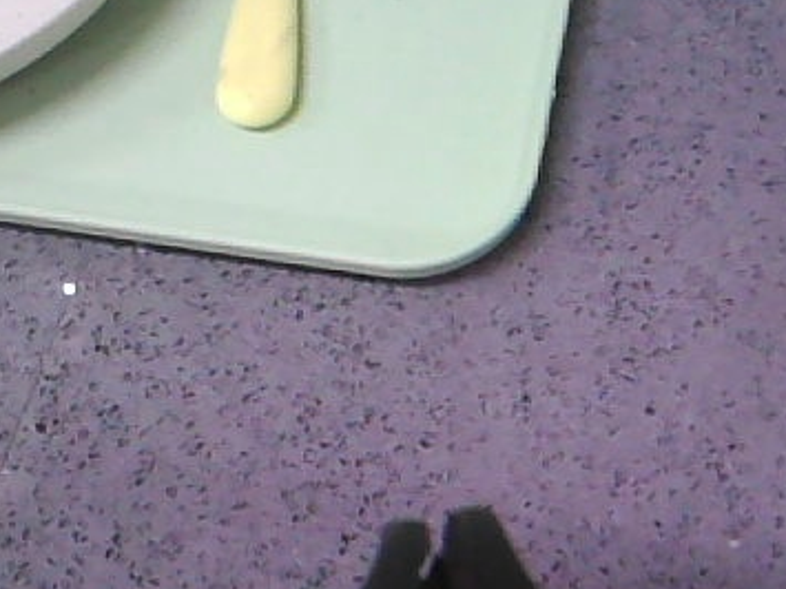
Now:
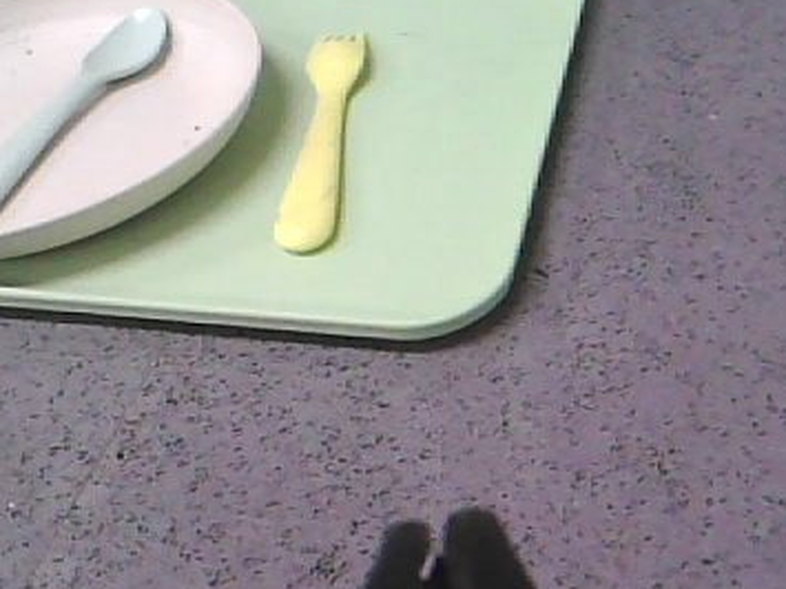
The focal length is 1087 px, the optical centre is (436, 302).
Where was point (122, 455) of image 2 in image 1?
[44, 426]
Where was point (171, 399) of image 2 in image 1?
[100, 345]
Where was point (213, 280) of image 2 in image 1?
[143, 162]
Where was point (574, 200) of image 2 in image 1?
[608, 53]
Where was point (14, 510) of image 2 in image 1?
out of view
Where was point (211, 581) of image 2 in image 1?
out of view
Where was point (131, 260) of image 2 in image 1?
[31, 124]
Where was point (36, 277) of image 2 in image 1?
out of view
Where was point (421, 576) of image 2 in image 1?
on the gripper
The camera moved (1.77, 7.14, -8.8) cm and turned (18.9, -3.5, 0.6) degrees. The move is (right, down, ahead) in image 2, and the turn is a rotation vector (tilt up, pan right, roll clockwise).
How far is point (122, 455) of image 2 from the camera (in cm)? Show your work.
In image 1: (44, 426)
Lens distortion: small
Corrected for the turn = (44, 426) rotated by (-18.9, 3.5, -0.6) degrees = (87, 816)
Parallax in y = 816 - 455 = 361 px
Pixels from centre = 816 - 302 = 514 px
Depth = (focal length * move down - pixels from centre * move ahead) / parallax = (1087 * 7.14 - 514 * (-8.8)) / 361 = (7761.18 - (-4523.2)) / 361 = 12284.38 / 361 = 34.0 cm
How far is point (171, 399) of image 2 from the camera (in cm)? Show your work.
In image 1: (100, 345)
Lens distortion: small
Corrected for the turn = (100, 345) rotated by (-18.9, 3.5, -0.6) degrees = (153, 722)
Parallax in y = 722 - 399 = 323 px
Pixels from centre = 722 - 302 = 420 px
Depth = (focal length * move down - pixels from centre * move ahead) / parallax = (1087 * 7.14 - 420 * (-8.8)) / 323 = (7761.18 - (-3696)) / 323 = 11457.18 / 323 = 35.5 cm
